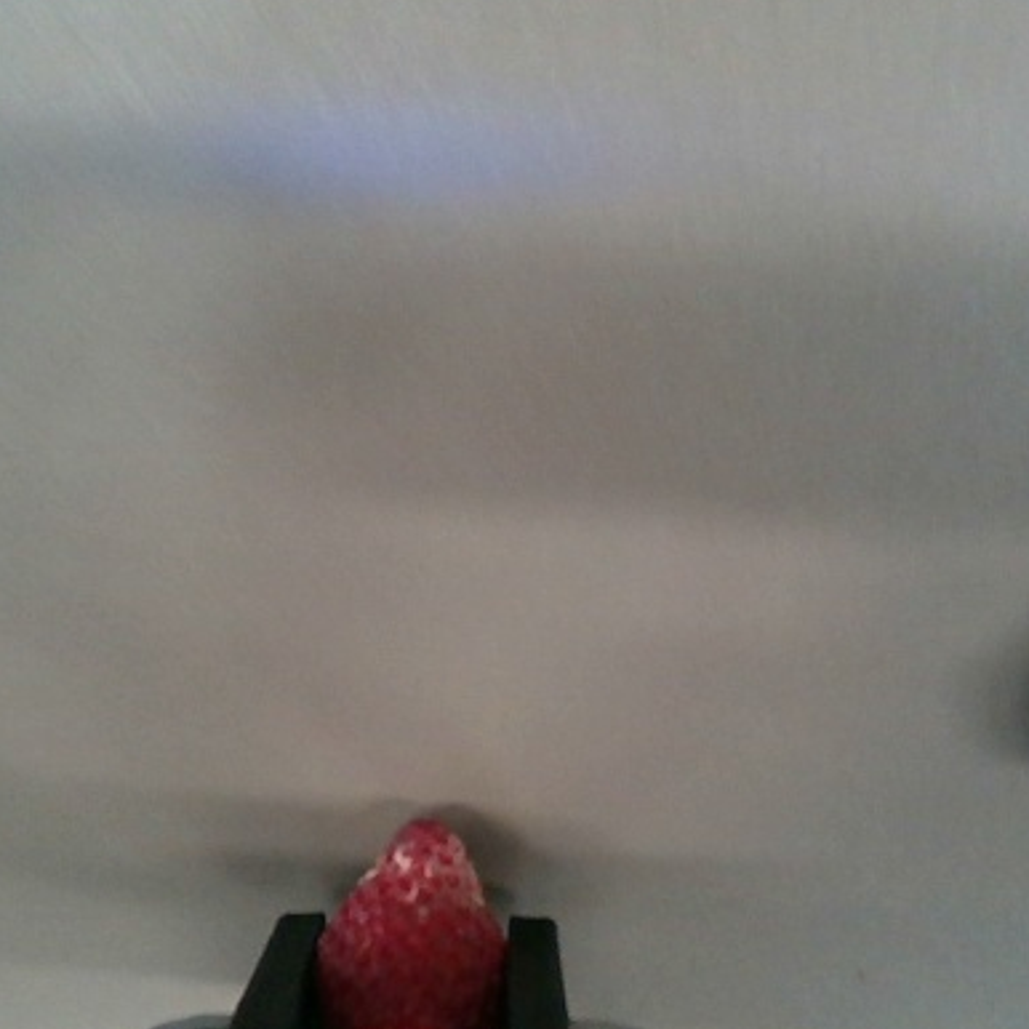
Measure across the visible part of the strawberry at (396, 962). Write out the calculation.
Physical size ~ 2.5 cm
Edges: (318, 962), (502, 962)
Size in pixels = 502 - 318 = 184 px
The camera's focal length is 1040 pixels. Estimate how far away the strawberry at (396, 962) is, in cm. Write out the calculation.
Depth = focal length * physical size / size in pixels = 1040 * 2.5 / 184 = 14.1 cm
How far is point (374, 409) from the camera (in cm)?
12.8
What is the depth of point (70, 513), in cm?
13.6
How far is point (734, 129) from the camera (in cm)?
11.3
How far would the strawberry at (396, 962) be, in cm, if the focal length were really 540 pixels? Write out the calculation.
Depth = focal length * physical size / size in pixels = 540 * 2.5 / 184 = 7.3 cm
